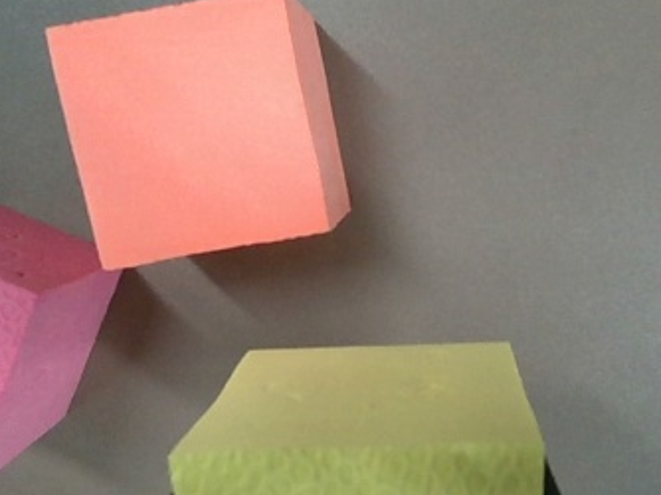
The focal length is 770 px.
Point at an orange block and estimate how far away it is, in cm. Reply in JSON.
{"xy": [198, 109], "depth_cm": 19.0}
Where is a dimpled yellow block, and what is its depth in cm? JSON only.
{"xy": [361, 486], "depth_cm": 12.4}
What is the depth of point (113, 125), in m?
0.190
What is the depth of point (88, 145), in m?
0.191
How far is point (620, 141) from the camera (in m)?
0.249
